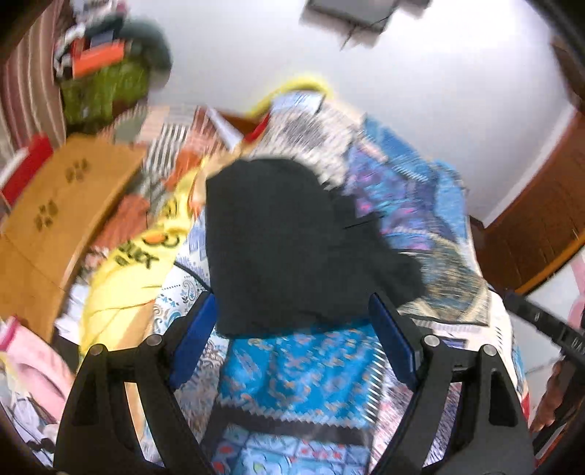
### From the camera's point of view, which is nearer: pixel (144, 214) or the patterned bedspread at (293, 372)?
The patterned bedspread at (293, 372).

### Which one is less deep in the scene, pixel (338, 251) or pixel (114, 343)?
Pixel (114, 343).

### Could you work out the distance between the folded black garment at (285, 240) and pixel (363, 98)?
1215 mm.

